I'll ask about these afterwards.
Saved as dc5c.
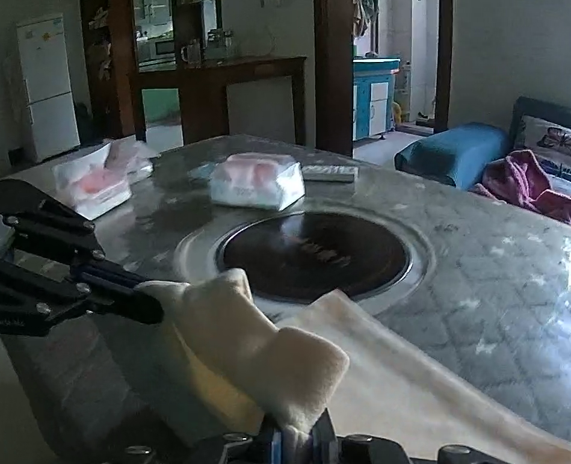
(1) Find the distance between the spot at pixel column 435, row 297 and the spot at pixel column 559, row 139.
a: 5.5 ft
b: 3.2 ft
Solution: a: 5.5 ft
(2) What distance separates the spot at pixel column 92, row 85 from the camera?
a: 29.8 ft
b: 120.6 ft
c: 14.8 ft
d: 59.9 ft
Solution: c: 14.8 ft
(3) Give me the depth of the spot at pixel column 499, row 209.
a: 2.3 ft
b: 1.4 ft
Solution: a: 2.3 ft
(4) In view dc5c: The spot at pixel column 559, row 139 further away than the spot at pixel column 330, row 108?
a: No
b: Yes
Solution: a: No
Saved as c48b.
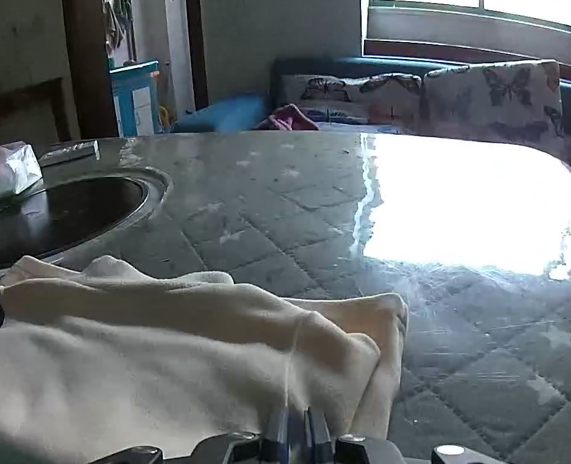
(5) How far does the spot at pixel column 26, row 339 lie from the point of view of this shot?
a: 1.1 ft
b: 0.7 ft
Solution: b: 0.7 ft
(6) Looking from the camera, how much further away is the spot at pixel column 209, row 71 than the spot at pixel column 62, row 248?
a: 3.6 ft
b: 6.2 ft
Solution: b: 6.2 ft
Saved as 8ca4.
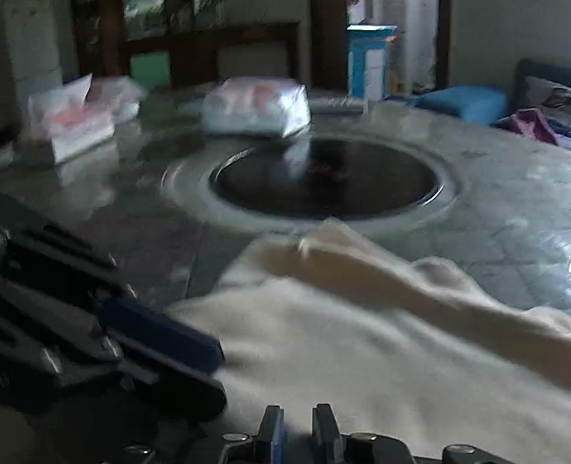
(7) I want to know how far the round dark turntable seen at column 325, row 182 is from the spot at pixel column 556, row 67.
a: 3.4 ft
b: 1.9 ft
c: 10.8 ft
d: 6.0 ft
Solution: d: 6.0 ft
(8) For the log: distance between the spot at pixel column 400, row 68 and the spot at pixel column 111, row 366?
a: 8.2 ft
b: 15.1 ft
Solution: b: 15.1 ft
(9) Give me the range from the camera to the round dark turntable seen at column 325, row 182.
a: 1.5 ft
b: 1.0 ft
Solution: a: 1.5 ft
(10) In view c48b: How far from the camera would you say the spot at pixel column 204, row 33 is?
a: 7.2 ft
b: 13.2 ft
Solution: a: 7.2 ft
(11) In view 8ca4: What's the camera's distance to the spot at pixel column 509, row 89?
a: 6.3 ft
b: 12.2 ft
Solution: a: 6.3 ft
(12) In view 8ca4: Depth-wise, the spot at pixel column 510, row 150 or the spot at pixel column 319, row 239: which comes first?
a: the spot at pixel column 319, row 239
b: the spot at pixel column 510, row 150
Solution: a: the spot at pixel column 319, row 239
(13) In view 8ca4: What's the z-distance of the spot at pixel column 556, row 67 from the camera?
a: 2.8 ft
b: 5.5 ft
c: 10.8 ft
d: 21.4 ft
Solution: b: 5.5 ft
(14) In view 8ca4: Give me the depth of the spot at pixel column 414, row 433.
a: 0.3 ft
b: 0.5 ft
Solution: b: 0.5 ft
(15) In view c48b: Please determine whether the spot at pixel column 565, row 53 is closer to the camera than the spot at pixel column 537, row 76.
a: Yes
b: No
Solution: b: No
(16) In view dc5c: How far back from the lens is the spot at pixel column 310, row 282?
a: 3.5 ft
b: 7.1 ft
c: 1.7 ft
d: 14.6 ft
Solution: c: 1.7 ft
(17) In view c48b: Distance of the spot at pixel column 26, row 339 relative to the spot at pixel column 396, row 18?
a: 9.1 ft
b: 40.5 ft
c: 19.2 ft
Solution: a: 9.1 ft
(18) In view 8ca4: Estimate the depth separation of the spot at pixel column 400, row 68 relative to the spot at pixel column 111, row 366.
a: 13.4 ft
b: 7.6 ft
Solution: a: 13.4 ft
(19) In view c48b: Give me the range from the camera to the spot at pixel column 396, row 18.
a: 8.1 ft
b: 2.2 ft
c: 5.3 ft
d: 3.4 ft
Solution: a: 8.1 ft
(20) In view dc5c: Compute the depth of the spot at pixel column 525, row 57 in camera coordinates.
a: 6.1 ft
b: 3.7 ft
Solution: a: 6.1 ft
